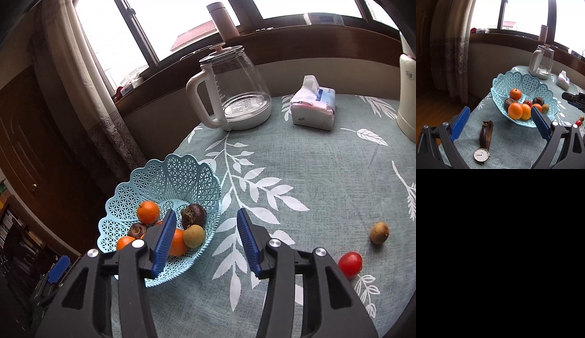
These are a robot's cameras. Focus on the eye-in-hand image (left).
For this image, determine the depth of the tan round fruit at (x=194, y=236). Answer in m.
0.176 m

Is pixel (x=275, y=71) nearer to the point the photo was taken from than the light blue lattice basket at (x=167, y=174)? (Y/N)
N

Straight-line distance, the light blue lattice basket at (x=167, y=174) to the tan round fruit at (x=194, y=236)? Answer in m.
0.143 m

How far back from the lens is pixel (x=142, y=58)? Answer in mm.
680 mm

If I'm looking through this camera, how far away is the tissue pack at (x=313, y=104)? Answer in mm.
240 mm

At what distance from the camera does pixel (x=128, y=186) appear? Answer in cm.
27.9 cm

